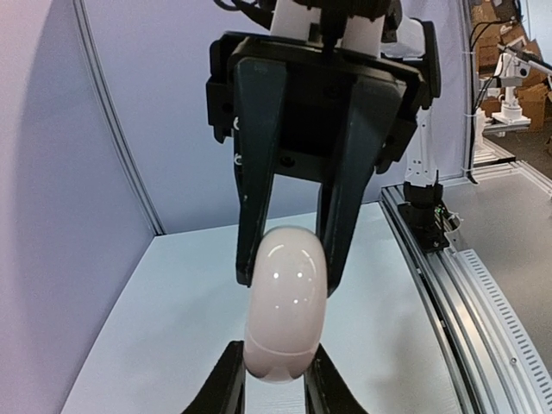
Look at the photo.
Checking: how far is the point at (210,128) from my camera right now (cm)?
78 cm.
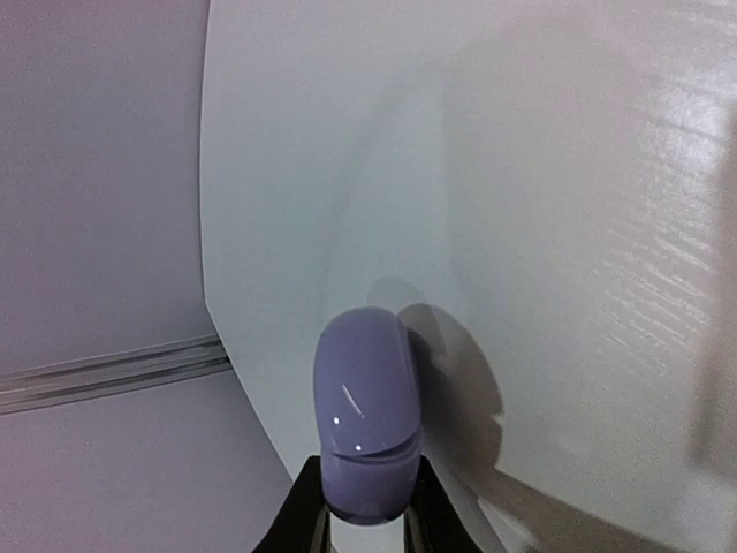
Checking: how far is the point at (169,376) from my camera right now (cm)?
37 cm.
